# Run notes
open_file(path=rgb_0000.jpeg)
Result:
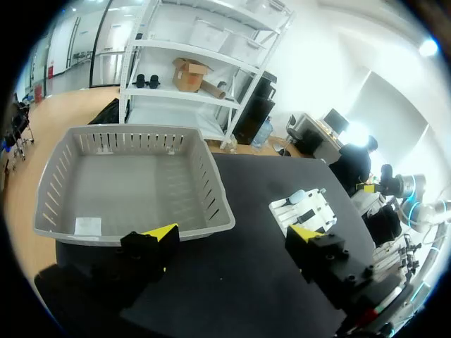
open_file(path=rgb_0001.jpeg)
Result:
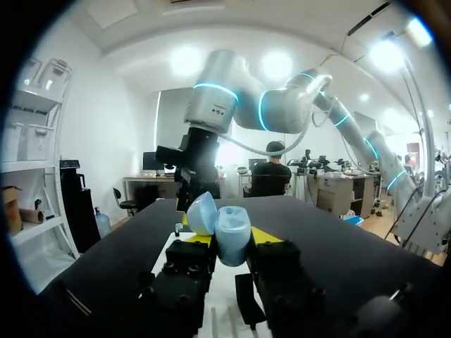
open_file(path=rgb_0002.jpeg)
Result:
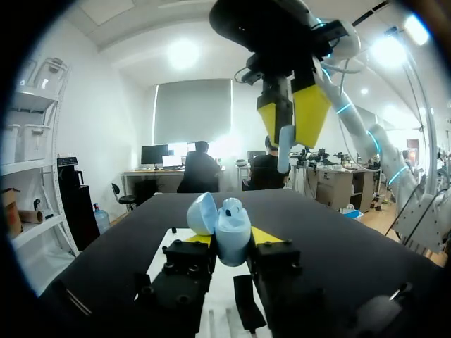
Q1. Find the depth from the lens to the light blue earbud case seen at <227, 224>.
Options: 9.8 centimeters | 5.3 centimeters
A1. 9.8 centimeters

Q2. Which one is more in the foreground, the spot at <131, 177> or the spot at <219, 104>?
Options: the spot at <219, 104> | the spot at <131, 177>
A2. the spot at <131, 177>

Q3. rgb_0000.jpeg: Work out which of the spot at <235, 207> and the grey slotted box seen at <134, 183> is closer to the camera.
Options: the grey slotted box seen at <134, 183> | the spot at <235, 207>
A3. the grey slotted box seen at <134, 183>

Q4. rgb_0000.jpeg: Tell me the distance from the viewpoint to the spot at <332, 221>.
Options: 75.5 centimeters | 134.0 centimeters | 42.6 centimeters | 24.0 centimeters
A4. 42.6 centimeters

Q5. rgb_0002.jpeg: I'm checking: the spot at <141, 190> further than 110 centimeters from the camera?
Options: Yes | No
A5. Yes

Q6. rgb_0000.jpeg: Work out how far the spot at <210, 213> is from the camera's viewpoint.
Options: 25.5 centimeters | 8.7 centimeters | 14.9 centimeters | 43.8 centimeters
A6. 25.5 centimeters

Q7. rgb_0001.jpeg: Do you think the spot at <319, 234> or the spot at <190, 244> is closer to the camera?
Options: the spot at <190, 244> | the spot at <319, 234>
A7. the spot at <190, 244>

